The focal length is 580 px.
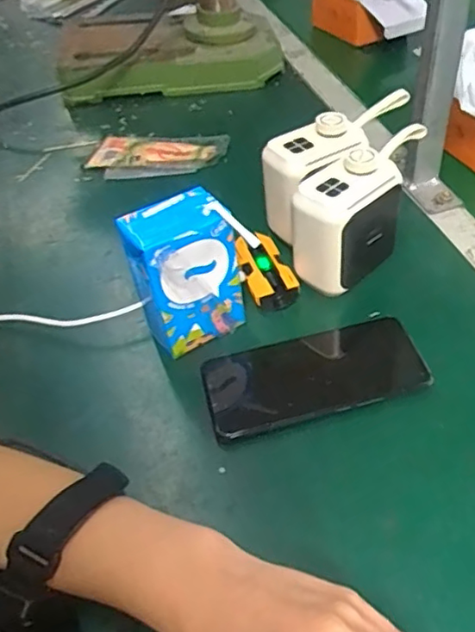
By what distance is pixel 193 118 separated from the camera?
2.491 ft

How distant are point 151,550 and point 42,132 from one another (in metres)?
0.598

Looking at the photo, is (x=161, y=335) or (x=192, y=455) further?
(x=161, y=335)

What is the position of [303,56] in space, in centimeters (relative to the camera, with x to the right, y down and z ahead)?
(9.8, -37.6, 84.9)

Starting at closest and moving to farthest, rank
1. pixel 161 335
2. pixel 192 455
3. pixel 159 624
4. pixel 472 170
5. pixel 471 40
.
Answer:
pixel 159 624 → pixel 192 455 → pixel 161 335 → pixel 471 40 → pixel 472 170

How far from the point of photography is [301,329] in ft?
1.503

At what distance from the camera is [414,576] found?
0.315 m

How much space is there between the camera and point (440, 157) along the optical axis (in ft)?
1.844

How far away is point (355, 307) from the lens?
46.7cm

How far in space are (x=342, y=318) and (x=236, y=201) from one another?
0.218m

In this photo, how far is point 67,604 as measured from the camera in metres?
0.309

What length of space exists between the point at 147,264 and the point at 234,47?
0.524 m

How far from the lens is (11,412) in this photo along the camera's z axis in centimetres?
43.5

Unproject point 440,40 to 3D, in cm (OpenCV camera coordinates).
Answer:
(17.1, -23.1, 47.4)

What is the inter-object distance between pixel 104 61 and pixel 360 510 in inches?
26.34

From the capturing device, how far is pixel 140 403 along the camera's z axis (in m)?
0.427

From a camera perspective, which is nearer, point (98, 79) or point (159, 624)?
point (159, 624)

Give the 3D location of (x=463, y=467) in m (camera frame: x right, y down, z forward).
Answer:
(0.145, 0.098, 0.356)

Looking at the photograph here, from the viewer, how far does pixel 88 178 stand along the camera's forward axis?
66.7 cm

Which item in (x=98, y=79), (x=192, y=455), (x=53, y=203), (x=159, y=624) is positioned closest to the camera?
(x=159, y=624)

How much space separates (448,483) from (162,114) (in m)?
0.605

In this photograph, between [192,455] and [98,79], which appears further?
[98,79]

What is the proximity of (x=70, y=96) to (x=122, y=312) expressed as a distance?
422 mm
